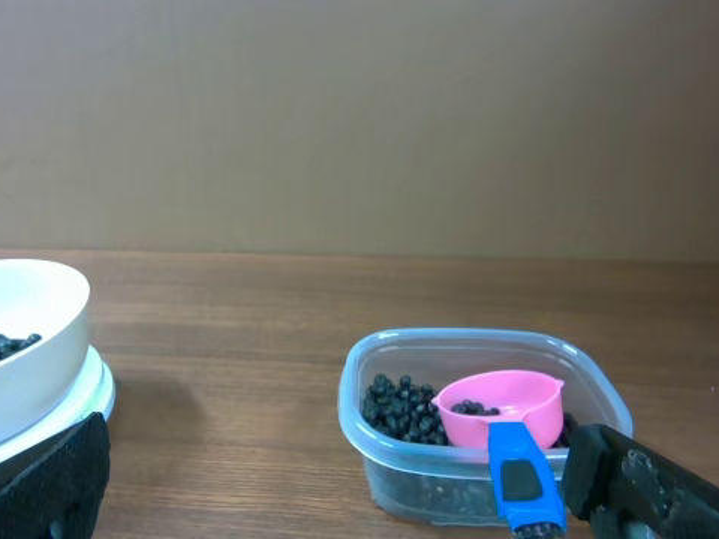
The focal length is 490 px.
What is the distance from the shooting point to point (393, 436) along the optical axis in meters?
0.296

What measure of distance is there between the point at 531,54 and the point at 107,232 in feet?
1.845

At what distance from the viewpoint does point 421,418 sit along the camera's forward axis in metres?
0.307

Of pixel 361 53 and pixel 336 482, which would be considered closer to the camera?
pixel 336 482

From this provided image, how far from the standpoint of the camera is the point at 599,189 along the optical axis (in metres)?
0.597

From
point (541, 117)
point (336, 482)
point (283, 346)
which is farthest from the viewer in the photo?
point (541, 117)

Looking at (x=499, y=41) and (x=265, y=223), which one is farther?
(x=265, y=223)

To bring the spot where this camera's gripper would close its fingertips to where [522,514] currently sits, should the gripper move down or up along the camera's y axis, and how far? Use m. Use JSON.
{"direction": "down", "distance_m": 0.058}

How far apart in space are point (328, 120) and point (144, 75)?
216 mm

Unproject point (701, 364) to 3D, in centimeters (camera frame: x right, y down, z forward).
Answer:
(30.4, 8.5, 43.7)

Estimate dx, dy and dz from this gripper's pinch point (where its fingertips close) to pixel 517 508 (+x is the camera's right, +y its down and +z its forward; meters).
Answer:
(0.063, 0.057, 0.092)

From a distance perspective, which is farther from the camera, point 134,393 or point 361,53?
point 361,53

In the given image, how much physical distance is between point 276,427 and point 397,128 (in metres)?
0.368

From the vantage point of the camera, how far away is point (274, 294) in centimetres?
53.8

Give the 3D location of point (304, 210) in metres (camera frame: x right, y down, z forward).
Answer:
(-0.070, -0.075, 0.614)

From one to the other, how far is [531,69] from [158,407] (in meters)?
0.503

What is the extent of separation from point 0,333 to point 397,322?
13.37 inches

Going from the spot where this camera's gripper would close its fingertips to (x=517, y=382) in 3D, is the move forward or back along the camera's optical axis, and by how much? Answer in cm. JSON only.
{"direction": "forward", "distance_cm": 23.2}

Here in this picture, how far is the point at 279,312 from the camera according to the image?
50.1 centimetres

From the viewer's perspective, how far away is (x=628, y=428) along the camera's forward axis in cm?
26.3

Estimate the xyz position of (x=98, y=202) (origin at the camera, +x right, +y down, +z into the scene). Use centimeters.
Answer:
(-33.7, -8.6, 61.3)

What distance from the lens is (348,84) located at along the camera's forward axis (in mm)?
546

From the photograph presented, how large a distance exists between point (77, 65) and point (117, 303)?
0.911ft

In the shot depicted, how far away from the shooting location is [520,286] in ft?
1.855

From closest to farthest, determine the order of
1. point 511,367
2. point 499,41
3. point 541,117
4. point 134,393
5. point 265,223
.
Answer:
point 511,367
point 134,393
point 499,41
point 541,117
point 265,223

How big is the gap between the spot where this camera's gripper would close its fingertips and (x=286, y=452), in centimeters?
25.9

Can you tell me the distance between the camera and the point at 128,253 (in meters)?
0.628
